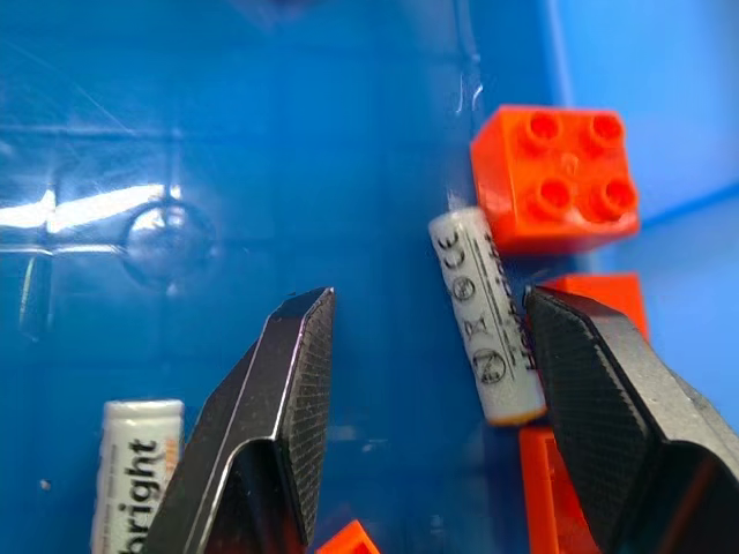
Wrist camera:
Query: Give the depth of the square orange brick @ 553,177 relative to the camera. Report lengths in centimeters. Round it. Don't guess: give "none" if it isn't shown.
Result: 10
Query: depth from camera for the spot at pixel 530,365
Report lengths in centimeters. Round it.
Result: 10
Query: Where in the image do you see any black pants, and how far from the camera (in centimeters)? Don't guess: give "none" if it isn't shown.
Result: none
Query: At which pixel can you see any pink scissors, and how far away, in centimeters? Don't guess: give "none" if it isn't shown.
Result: none
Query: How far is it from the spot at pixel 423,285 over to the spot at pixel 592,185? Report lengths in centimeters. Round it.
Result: 5
